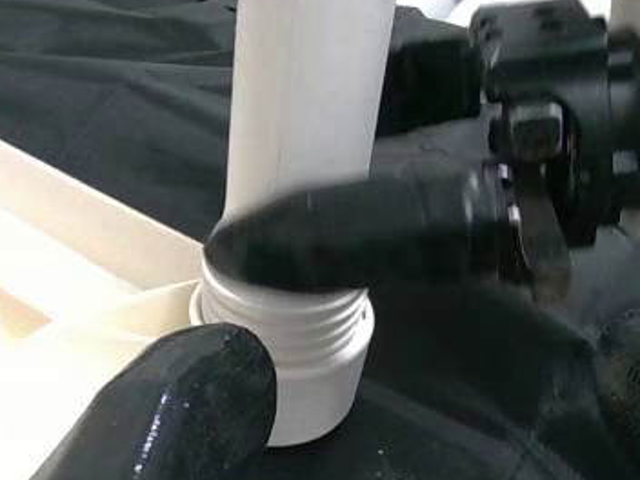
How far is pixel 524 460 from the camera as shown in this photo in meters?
0.223

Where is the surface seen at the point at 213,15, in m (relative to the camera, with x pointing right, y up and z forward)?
(-0.067, 0.142, 0.485)

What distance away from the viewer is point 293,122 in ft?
0.562

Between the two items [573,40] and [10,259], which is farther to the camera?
[10,259]

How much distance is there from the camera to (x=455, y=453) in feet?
0.731

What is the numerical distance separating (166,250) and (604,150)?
0.464 feet

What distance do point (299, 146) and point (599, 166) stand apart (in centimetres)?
7.0

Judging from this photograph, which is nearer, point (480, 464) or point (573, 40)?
point (573, 40)

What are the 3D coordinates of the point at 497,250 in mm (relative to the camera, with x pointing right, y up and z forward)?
(41, -2, 169)

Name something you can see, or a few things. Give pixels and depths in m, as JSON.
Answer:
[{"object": "threaded collar", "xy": [288, 346], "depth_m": 0.194}]

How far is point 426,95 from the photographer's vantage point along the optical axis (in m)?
0.233

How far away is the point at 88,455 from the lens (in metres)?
0.065

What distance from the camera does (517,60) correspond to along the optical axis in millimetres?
172

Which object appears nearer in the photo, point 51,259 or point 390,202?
point 390,202

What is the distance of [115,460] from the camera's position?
0.064m

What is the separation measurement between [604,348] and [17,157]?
23.3 centimetres

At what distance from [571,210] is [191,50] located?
311 millimetres

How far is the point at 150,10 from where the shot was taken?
0.490 metres
